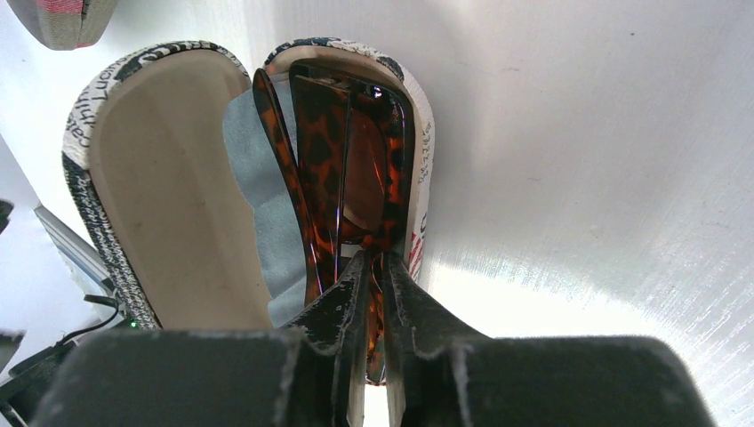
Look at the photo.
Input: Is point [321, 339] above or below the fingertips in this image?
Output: below
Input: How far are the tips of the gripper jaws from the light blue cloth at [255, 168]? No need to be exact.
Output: approx 0.06 m
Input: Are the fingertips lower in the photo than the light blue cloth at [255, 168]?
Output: yes
